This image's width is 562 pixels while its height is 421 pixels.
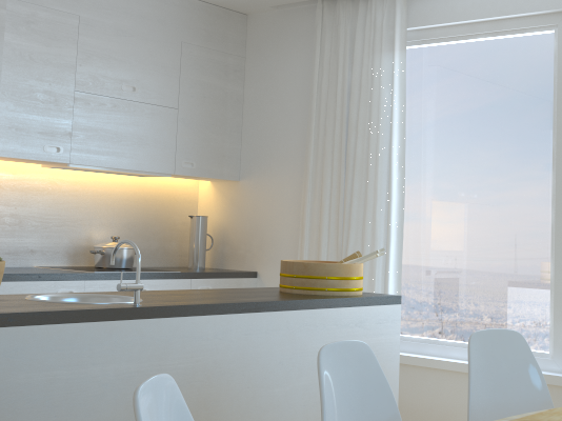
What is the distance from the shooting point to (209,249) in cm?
650

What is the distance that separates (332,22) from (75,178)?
6.16 ft

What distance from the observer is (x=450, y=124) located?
17.7 feet

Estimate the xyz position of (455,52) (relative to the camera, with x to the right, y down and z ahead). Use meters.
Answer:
(1.02, -0.93, 5.40)

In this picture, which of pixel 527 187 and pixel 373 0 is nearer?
pixel 527 187

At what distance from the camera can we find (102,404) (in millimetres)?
2965

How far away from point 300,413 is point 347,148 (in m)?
2.27

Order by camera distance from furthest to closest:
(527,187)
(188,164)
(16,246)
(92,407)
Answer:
1. (188,164)
2. (16,246)
3. (527,187)
4. (92,407)

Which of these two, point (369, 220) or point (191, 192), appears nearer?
point (369, 220)

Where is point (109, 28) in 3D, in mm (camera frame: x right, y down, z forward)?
(-1010, -1073, 5469)

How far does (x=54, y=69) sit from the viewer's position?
5.18m

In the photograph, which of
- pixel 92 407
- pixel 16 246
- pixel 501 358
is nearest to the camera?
pixel 92 407

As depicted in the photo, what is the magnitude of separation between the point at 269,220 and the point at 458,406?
1.74m

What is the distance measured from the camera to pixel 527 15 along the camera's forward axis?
505 cm

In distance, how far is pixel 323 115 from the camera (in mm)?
5826

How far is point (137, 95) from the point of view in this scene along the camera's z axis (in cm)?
564

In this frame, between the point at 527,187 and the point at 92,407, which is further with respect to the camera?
the point at 527,187

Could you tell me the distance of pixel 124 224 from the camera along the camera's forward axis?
6.10 meters

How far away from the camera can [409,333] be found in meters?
5.52

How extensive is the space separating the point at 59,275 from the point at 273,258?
1.58 m

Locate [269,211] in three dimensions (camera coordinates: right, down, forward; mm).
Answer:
(-72, 1, 6152)

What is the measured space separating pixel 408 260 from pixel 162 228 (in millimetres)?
1760

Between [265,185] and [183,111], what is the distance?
0.75 meters
